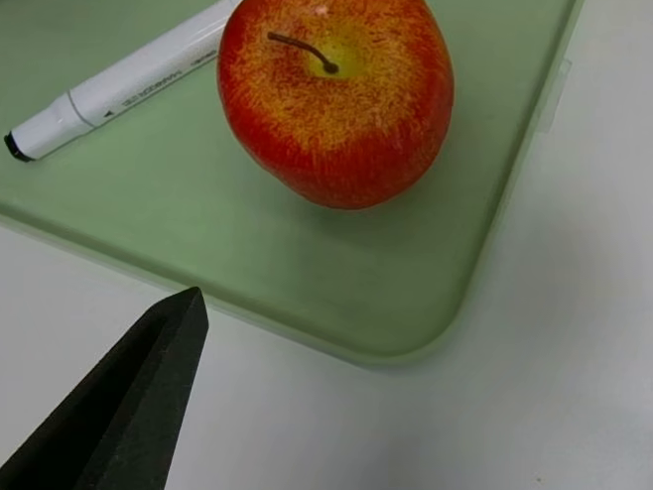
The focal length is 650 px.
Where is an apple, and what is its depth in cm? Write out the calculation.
Pixel: (332, 64)
Endpoints: (219, 94), (453, 94)
Apparent span = 453 − 219 = 234 px
Actual span ≈ 7.4 cm
Distance from the camera = focal length × actual span ÷ apparent span = 650 × 7.4 ÷ 234 = 20.6 cm
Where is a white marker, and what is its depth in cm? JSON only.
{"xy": [183, 50], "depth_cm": 26.7}
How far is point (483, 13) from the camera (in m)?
0.259
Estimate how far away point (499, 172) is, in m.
0.254
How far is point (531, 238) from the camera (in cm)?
25.2
